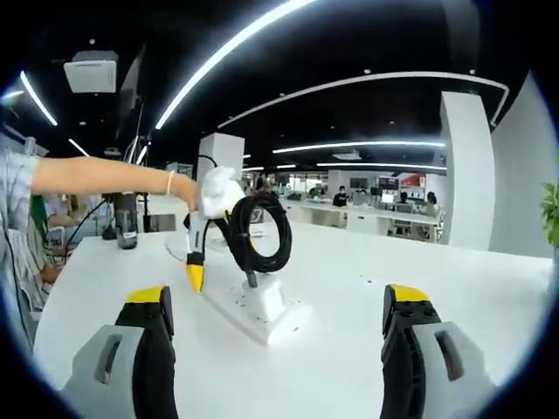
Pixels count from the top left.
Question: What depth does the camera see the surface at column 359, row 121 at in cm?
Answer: 342 centimeters

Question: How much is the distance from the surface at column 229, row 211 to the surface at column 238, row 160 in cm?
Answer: 507 centimeters

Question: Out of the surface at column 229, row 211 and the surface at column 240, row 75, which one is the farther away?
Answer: the surface at column 240, row 75

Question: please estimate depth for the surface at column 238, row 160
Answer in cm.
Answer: 503 centimeters

